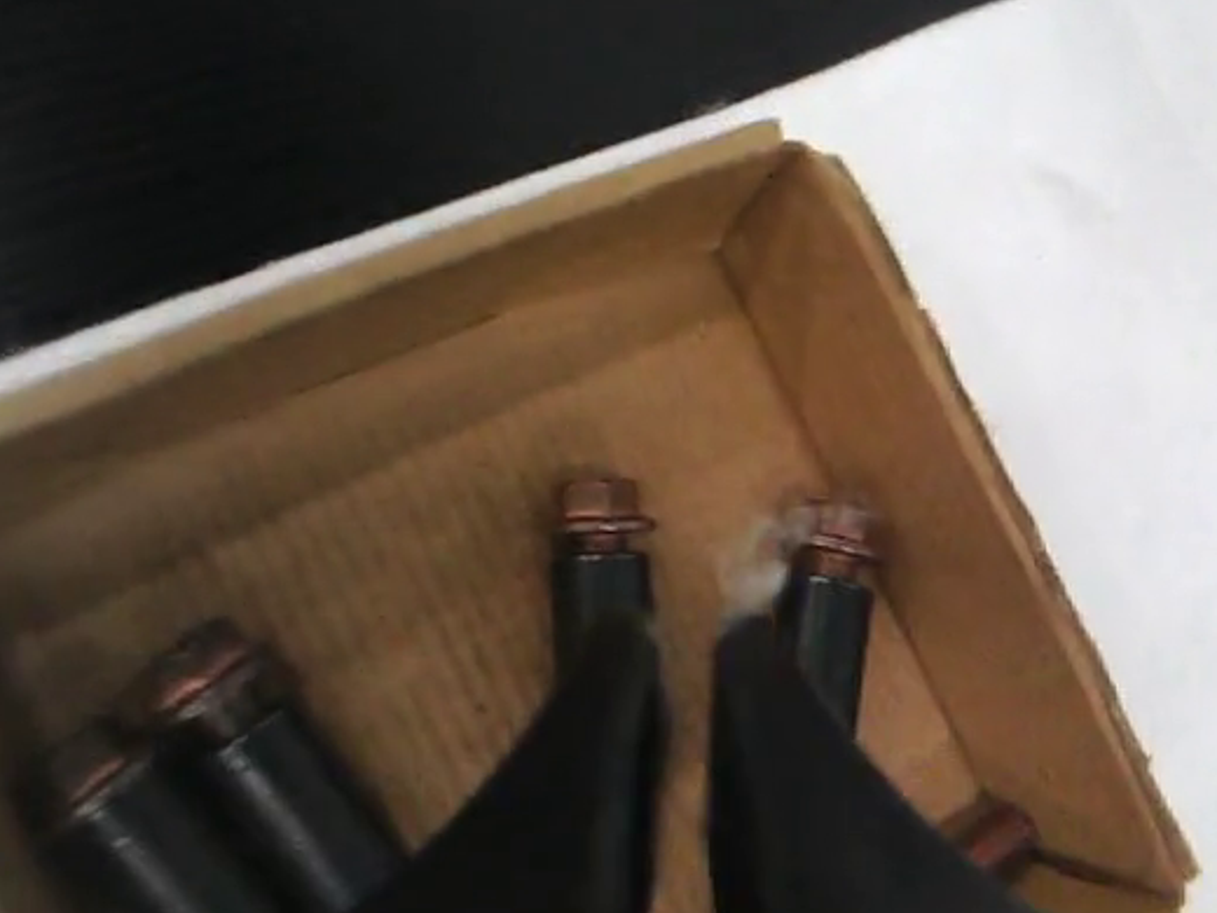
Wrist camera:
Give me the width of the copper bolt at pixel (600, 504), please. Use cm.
1.5
